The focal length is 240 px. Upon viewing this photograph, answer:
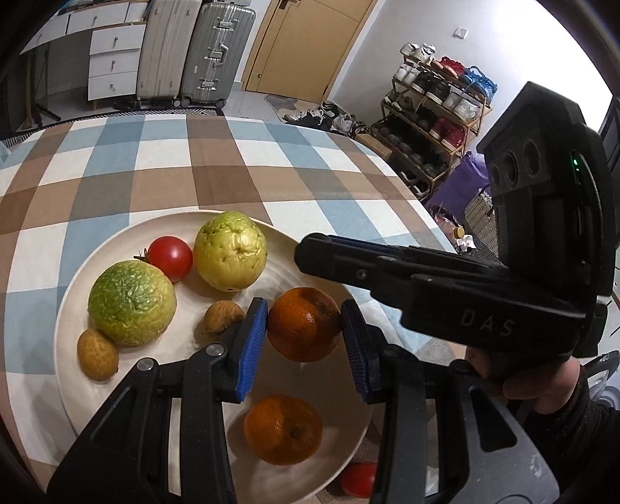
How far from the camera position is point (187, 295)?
0.470 ft

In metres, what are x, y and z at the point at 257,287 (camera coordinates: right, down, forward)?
(-0.033, 0.032, 0.169)

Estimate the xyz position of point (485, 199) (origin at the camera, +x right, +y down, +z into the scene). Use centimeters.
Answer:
(79.8, -19.1, 81.4)

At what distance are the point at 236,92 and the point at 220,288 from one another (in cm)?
214.7

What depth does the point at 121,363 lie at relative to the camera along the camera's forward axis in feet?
0.316

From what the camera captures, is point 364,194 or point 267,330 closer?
point 267,330

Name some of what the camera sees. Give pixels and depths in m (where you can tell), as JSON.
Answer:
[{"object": "red tomato", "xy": [171, 259], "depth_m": 0.131}, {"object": "cream plate", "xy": [70, 310]}, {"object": "checked tablecloth", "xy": [233, 167], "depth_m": 0.257}]

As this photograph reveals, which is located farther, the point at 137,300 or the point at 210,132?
the point at 210,132

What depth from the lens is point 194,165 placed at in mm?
235

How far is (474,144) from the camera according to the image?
1187 millimetres

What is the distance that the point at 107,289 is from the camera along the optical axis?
8.5cm

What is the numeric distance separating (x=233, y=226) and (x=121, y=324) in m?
0.084

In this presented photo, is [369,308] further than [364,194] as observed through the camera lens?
No

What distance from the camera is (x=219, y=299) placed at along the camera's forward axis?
152 mm

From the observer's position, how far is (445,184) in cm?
123.0

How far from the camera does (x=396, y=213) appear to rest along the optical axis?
331 mm

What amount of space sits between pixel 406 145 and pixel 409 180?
24.5 centimetres

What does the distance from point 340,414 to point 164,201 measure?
220mm
